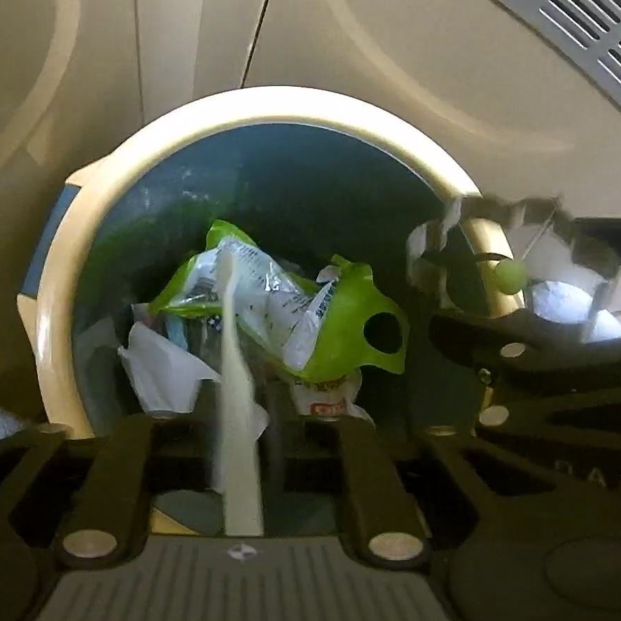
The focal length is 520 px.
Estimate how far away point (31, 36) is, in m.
0.18
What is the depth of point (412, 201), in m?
0.34
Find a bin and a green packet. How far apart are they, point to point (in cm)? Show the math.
Bin: pixel (317, 172), depth: about 36.0 cm
Green packet: pixel (309, 324), depth: about 38.7 cm
Difference across the image: about 11.0 cm
Depth difference = 38.7 - 36.0 = 2.7 cm
Distance = sqrt(difference across the image^2 + depth difference^2) = sqrt(11.0^2 + 2.7^2) = 11.3 cm
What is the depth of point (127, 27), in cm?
25.4
